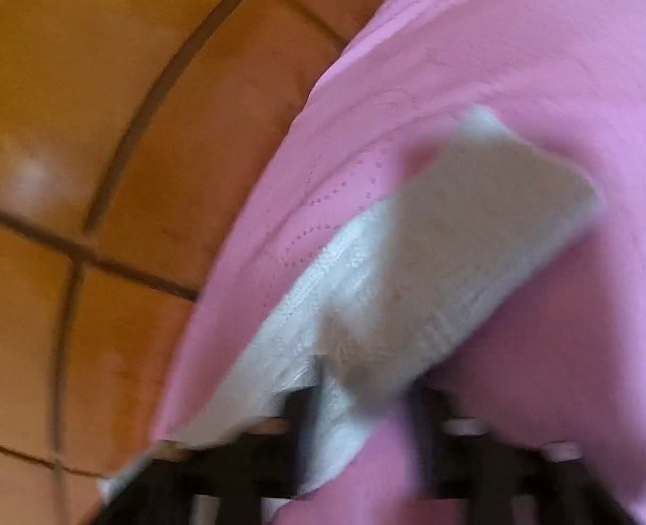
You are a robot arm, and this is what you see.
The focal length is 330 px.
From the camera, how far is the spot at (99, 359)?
Roughly 36.4cm from the viewpoint.
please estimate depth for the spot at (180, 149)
The spot at (180, 149) sits about 34.8cm away.
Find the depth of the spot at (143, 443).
43.4cm.
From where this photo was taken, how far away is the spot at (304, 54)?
Close to 37.9cm.
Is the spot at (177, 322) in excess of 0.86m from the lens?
no
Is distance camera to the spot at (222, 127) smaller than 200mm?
no
